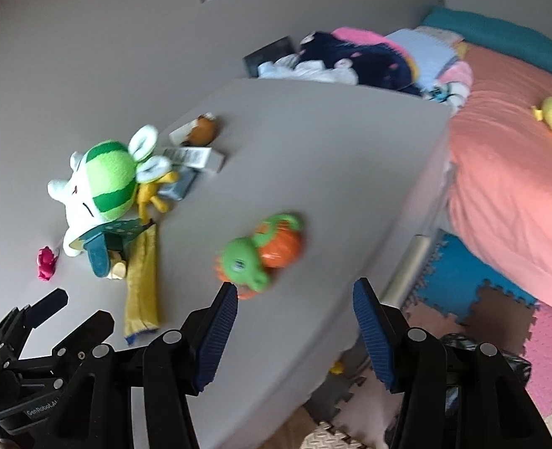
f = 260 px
the depth at the grey bed near (315, 141)? Reply in plain English.
The estimated depth of the grey bed near (315, 141) from the camera is 287 millimetres.
In terms of depth, which comes first from the camera: the spot at (124, 184) or the spot at (366, 250)? Reply in plain English.
For the spot at (124, 184) versus the spot at (366, 250), closer to the camera is the spot at (366, 250).
Can you estimate how far the spot at (205, 102) is from the grey bed near (315, 141)? Reply in plain English.
The distance from the grey bed near (315, 141) to the spot at (205, 102) is 329 millimetres.
Now find how far the spot at (267, 417) is from the spot at (124, 184). Reply in plain English.
The vector from the spot at (124, 184) to the spot at (267, 417) has a length of 288 millimetres.
